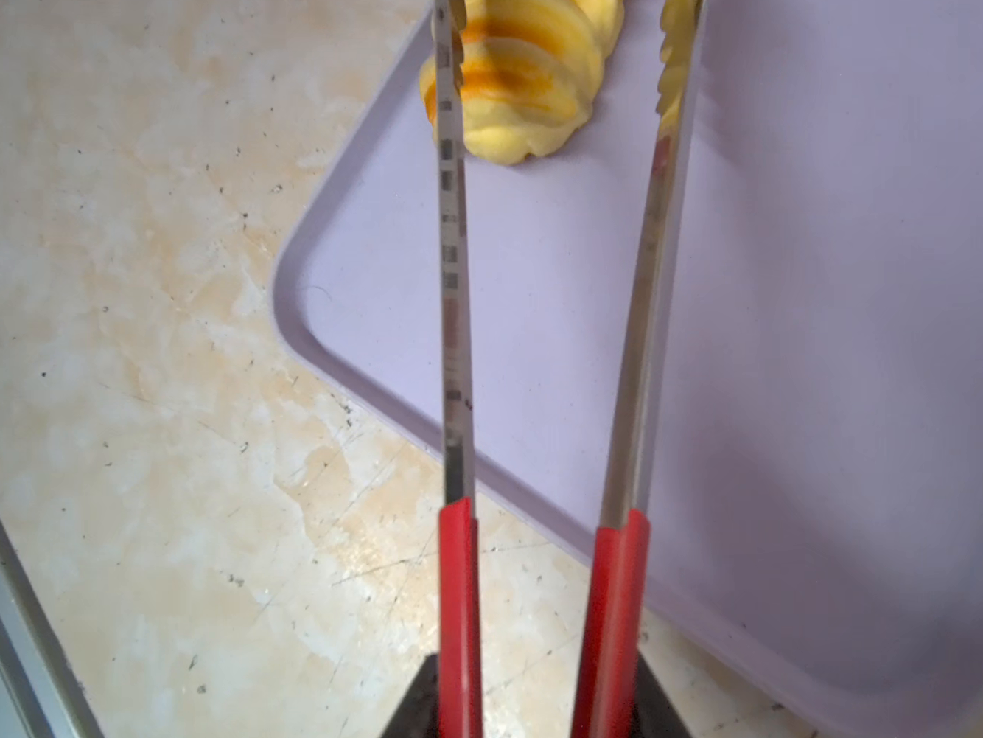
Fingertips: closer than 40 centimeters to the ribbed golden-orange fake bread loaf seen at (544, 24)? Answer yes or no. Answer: Yes
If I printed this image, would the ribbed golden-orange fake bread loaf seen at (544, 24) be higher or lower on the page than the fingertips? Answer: Higher
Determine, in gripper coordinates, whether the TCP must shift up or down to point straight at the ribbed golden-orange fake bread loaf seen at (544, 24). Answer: Up
